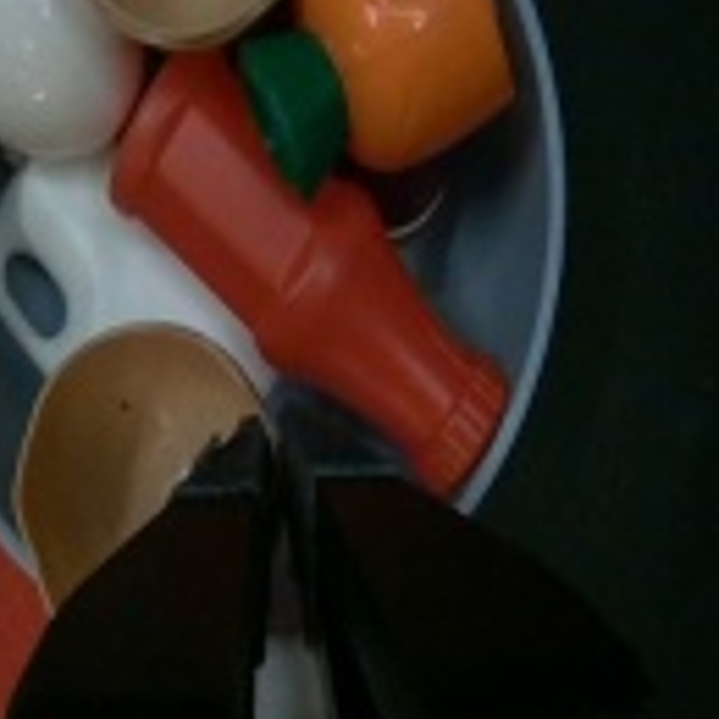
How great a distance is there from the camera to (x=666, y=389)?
225 millimetres

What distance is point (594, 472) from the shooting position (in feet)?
0.73

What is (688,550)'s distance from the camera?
0.750ft

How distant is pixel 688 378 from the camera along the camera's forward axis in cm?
22.6

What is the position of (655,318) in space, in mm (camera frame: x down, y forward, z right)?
(-8, 224, 71)

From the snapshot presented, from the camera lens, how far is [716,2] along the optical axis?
222mm

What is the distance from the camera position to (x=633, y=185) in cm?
22.1

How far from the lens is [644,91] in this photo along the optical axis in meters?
0.22

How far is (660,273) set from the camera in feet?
0.73

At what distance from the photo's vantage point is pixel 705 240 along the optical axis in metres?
0.23
